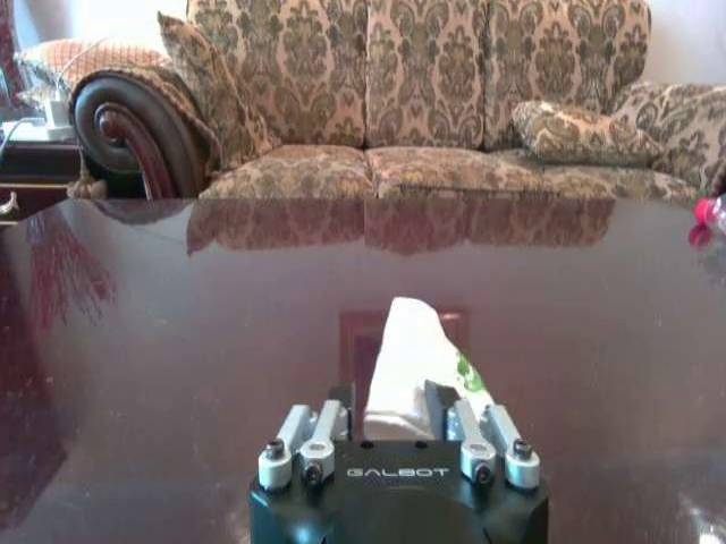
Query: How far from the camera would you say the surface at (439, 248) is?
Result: ~52.4 centimetres
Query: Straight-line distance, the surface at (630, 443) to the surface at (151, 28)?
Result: ~210.0 centimetres
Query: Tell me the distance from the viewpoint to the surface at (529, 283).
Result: ~44.1 centimetres
